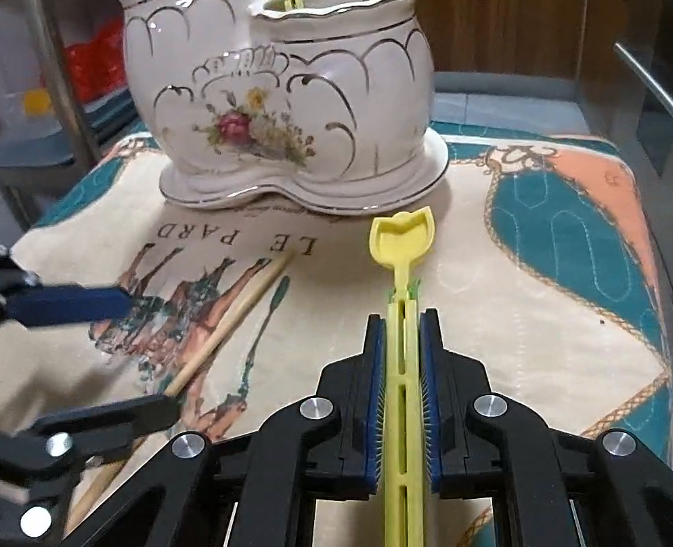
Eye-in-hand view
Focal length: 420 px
Along the camera's viewing axis, the yellow plastic tulip-ended utensil located at <401, 252> is 150 millimetres out.
Seen from the camera, the surface at <622, 115> lies at a depth of 827 millimetres.
Compared with the surface at <386, 355>, the surface at <267, 198> is farther from the lens by 144 millimetres.
The estimated depth of the surface at <594, 13> from the camera is 953 millimetres.
Comparing the surface at <133, 417> with the surface at <89, 228>, the nearer to the camera is the surface at <133, 417>.
In camera coordinates, the surface at <346, 222> has a depth of 231 millimetres.
The Euclidean distance from the surface at <267, 198> to the yellow plastic tulip-ended utensil located at <401, 252> measures 133 millimetres.
